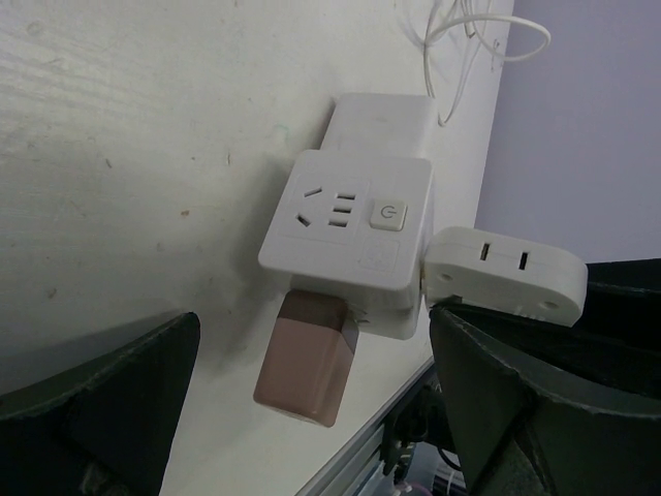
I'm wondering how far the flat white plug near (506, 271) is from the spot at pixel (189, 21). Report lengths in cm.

Approximately 13.5 cm

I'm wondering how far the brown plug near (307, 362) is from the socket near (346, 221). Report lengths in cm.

Approximately 5.4 cm

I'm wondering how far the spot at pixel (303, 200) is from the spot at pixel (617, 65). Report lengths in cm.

Approximately 70.9 cm

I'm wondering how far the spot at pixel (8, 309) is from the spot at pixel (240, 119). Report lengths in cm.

Approximately 10.1 cm

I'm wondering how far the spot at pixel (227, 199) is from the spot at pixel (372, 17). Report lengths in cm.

Approximately 15.8 cm

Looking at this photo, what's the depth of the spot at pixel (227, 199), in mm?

Approximately 164 mm

